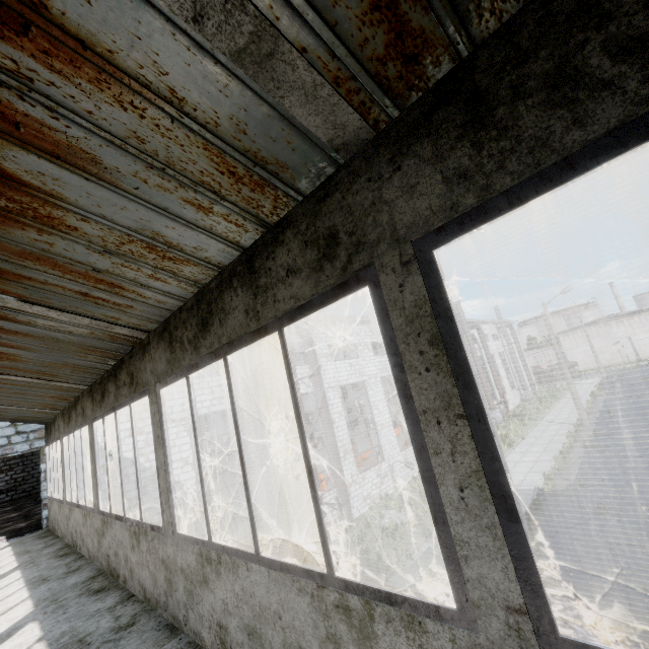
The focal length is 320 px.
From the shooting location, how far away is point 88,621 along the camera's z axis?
3623 mm

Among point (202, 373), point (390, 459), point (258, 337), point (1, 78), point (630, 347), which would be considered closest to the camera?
point (1, 78)

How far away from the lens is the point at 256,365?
15891 millimetres

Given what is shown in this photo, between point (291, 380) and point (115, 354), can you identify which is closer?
point (291, 380)

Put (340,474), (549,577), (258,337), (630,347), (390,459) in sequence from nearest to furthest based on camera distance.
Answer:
1. (258,337)
2. (549,577)
3. (340,474)
4. (390,459)
5. (630,347)

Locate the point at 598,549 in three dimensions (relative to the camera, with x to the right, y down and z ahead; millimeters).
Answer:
(8598, 7041, 10172)

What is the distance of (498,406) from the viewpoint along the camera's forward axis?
119 feet

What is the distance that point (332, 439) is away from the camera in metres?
16.1

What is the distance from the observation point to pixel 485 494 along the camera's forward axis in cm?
120

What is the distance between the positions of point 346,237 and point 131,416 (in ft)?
12.7

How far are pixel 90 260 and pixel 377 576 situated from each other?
13.6 meters

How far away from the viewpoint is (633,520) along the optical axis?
442 inches

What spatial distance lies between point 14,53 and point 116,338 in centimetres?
308

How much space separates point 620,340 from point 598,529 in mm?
61973

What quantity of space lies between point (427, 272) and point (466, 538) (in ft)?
3.46

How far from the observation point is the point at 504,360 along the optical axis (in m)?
44.7

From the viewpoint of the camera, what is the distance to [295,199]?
6.25 ft

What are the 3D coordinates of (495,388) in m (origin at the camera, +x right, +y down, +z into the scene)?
(19.71, 7.43, 37.44)

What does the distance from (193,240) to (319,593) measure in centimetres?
228

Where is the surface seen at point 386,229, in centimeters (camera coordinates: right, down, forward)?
(29, -43, 149)

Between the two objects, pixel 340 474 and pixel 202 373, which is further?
pixel 202 373

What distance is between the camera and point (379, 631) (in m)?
1.52

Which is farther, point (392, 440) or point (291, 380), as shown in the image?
point (392, 440)
